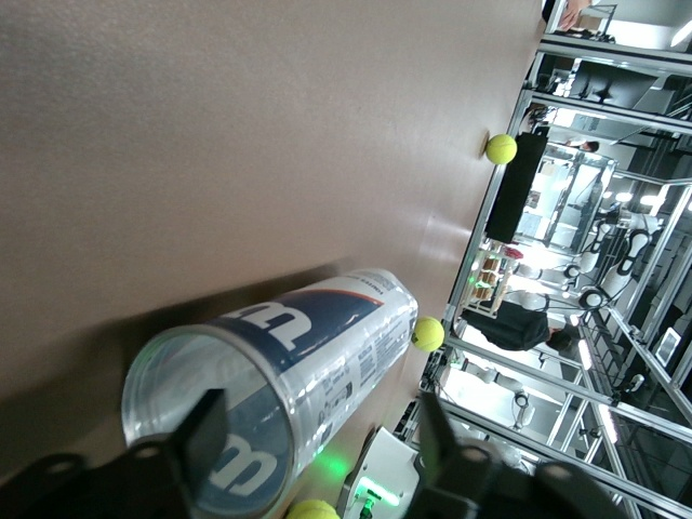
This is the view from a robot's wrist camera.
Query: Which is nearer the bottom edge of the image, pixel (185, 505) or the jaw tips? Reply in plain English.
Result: Pixel (185, 505) is closer to the bottom edge than the jaw tips.
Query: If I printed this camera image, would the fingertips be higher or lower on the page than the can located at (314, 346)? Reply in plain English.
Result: The fingertips are lower in the camera image.
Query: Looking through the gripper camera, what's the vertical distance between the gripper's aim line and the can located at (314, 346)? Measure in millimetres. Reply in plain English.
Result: Jog 26 mm up.
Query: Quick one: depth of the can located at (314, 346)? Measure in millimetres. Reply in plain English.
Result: Estimated at 177 mm.
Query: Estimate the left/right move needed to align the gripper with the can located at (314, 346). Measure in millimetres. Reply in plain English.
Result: About 5 mm left, I think.
